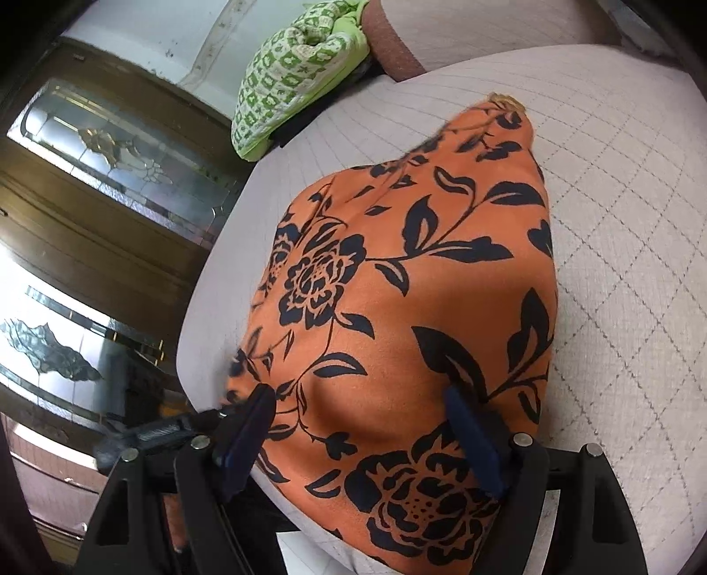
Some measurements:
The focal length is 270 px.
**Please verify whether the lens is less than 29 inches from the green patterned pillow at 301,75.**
yes

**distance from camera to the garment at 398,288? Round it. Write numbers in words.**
five inches

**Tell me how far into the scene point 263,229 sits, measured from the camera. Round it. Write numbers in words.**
nineteen inches

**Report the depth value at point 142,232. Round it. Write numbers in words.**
thirty-one inches

